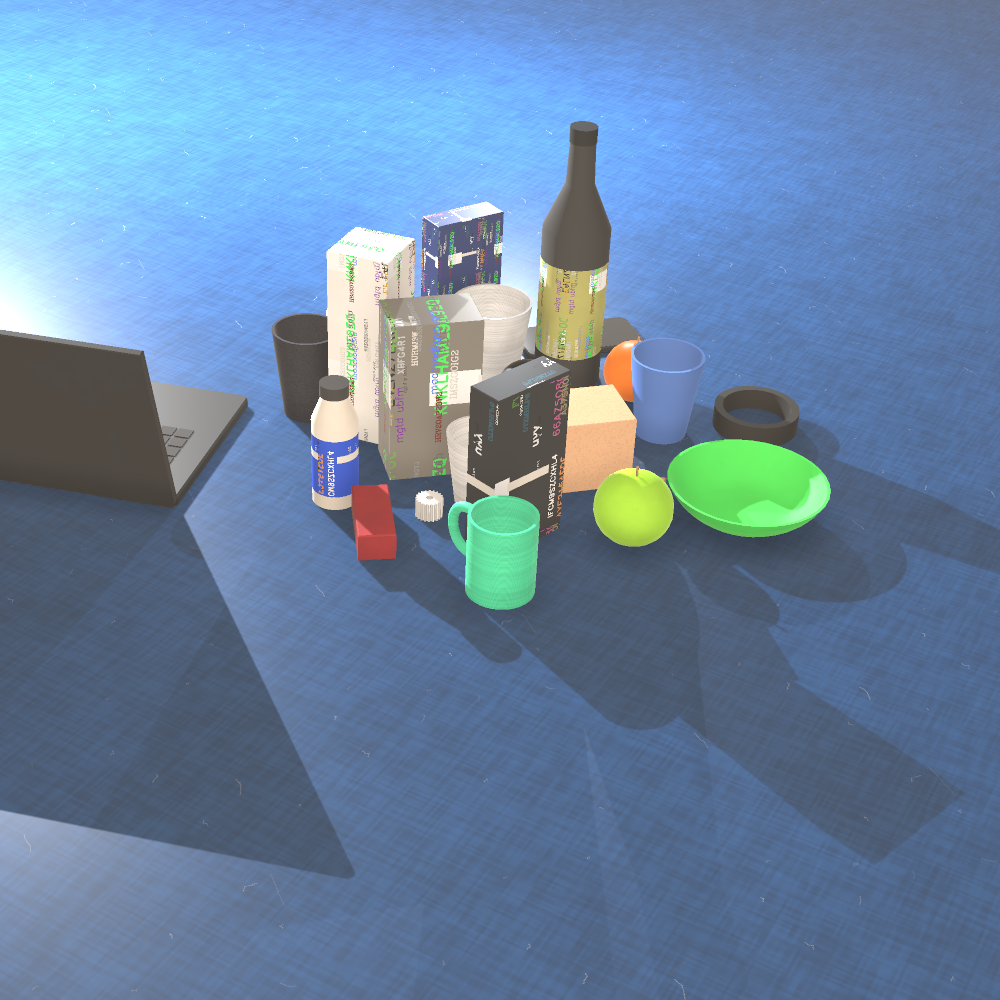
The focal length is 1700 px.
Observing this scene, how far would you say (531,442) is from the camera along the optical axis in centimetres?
160.5

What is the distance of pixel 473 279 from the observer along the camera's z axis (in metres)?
1.94

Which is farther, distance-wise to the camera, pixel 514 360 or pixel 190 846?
pixel 514 360

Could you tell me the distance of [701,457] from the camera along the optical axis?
5.805 ft

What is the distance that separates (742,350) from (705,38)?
3.913 feet

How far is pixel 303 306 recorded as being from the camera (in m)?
2.08

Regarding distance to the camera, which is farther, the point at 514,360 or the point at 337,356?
the point at 514,360

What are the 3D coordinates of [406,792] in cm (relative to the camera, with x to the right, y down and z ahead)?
(-7.5, 23.6, 136.8)

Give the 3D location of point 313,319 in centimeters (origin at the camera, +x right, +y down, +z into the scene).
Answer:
(-20.3, -19.6, 184.7)

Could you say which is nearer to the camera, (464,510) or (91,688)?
(91,688)

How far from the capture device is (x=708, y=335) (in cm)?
206.5

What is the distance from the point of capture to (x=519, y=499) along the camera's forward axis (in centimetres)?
158.5

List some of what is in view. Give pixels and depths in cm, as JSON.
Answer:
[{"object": "box", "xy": [425, 378], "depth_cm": 170.3}, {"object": "mug", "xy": [498, 550], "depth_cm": 154.4}]

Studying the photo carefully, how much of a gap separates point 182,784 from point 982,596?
30.64 inches

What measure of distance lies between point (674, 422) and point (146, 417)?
0.57m

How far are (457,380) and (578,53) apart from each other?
139.6cm

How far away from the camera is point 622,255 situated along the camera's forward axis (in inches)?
88.50

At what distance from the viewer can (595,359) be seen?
192.9cm
